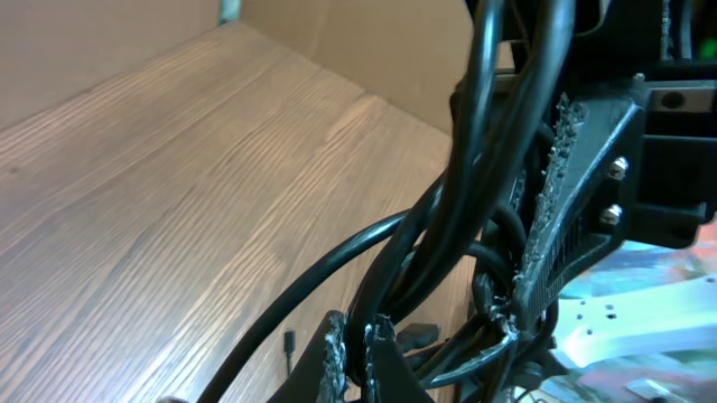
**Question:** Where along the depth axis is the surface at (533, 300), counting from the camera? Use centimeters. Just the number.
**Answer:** 10.5

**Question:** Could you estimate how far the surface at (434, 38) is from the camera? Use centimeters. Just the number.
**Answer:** 78.2

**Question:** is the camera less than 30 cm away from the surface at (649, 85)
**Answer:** Yes

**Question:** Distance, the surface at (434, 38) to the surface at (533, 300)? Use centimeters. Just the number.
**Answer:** 78.4

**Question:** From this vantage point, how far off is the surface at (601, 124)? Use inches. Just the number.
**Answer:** 4.6

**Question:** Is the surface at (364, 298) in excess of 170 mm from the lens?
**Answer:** No

